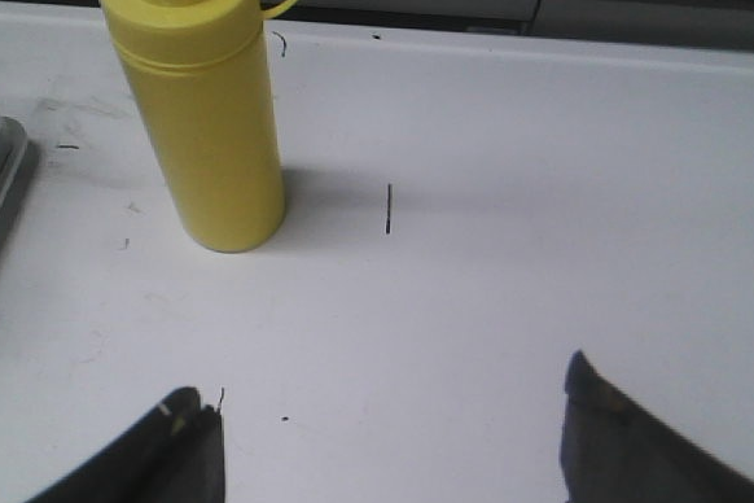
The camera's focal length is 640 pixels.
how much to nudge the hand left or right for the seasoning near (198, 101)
Left: 77 mm.

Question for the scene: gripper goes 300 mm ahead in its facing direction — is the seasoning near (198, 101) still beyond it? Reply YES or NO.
NO.

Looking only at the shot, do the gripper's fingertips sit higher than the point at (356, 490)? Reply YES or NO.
YES.

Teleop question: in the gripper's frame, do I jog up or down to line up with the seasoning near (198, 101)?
Up.

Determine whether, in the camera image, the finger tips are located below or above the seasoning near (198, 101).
Below.

